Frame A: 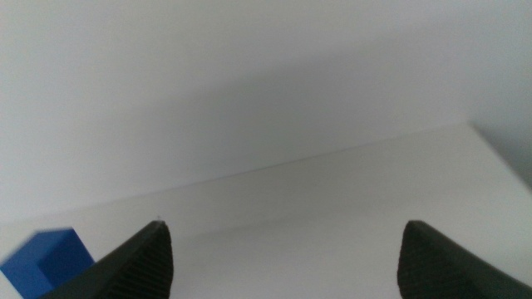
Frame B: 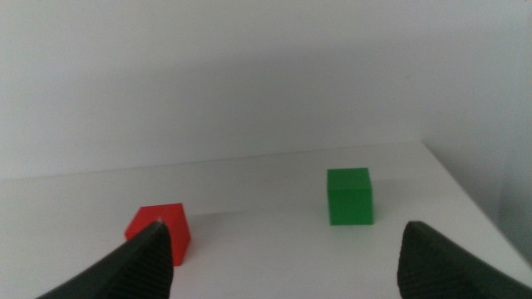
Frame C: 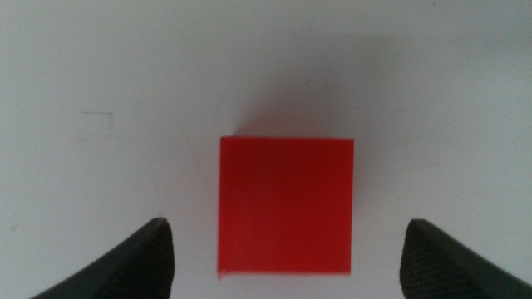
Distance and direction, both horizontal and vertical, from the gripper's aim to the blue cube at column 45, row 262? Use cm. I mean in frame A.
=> 20.7 centimeters to the left and 14.4 centimeters down, then it's aligned.
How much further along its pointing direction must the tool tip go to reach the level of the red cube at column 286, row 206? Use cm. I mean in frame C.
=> Something like 2.8 centimeters.
